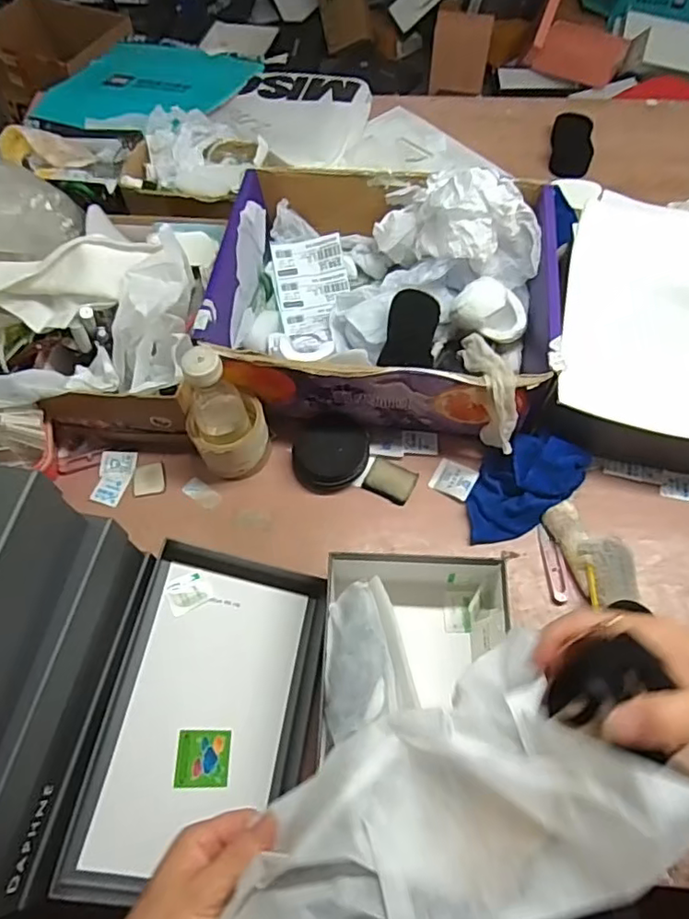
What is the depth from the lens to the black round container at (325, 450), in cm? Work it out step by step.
Edge pixels: (329, 415), (329, 494)
Real size across the view ≈ 9.8 cm
Size in the image = 494 - 415 = 79 px
Focal length ≈ 590 px
Distance from the camera = focal length × real size / size in the image = 590 × 9.8 / 79 = 73.2 cm
